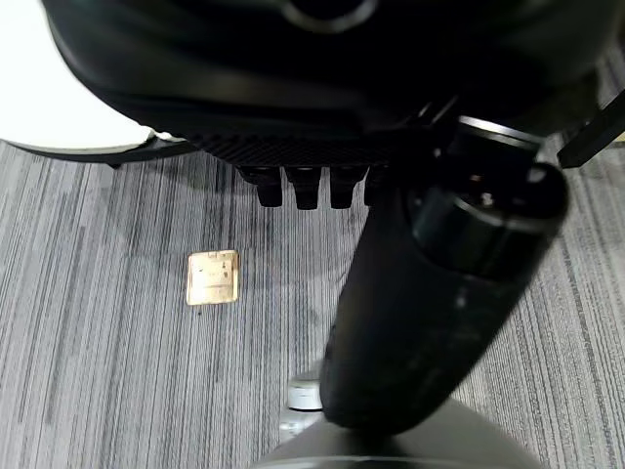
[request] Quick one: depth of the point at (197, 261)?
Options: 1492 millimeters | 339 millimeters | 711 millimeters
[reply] 711 millimeters
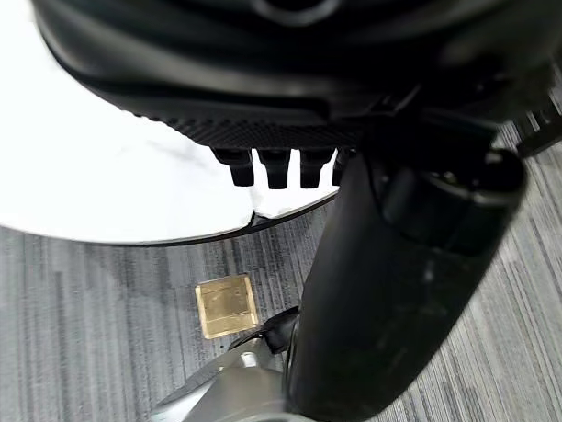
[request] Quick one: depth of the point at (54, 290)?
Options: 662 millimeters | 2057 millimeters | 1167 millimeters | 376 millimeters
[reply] 662 millimeters
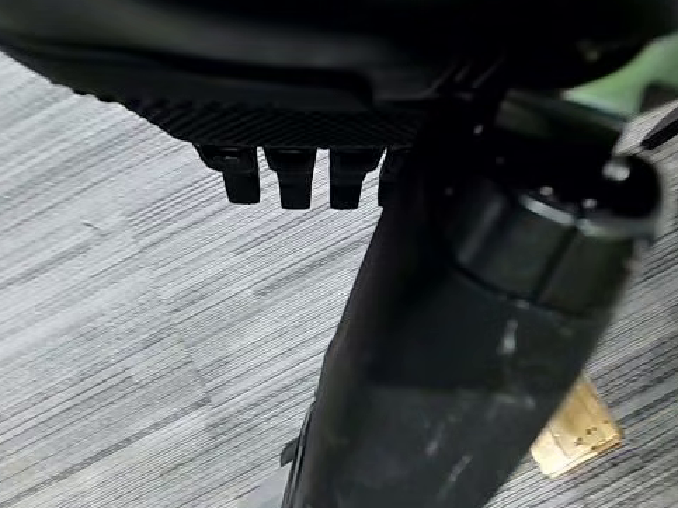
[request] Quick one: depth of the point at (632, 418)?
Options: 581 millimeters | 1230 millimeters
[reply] 581 millimeters
